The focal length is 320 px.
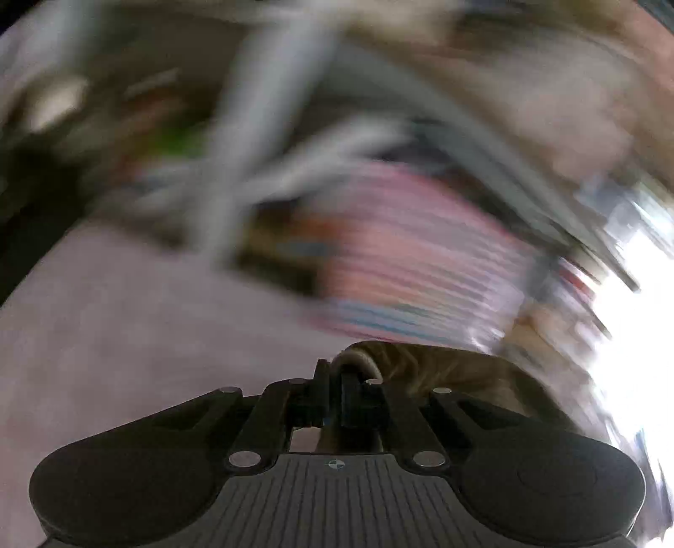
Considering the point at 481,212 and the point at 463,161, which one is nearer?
the point at 463,161

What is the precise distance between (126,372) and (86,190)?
257 mm

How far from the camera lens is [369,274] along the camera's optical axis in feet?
1.256

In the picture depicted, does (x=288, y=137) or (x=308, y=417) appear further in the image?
(x=288, y=137)

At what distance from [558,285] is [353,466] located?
68.2 cm

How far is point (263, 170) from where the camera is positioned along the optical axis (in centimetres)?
31.0

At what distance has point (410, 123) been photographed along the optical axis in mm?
396

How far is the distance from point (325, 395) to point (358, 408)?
1.3 cm

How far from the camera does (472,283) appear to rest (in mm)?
445

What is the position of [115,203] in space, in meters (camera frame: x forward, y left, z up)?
(0.363, 0.324, 0.128)

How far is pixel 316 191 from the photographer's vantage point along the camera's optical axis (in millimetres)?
363

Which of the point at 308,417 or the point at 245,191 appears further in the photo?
the point at 245,191

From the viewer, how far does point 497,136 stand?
37.0 centimetres

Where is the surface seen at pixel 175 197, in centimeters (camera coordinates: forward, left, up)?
(37.8, 22.4, 12.9)

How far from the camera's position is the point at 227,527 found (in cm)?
3.9

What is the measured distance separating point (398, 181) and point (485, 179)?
0.130 metres

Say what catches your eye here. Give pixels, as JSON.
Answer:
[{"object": "pale ribbed hem", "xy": [358, 362]}]

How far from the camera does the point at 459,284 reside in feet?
1.433
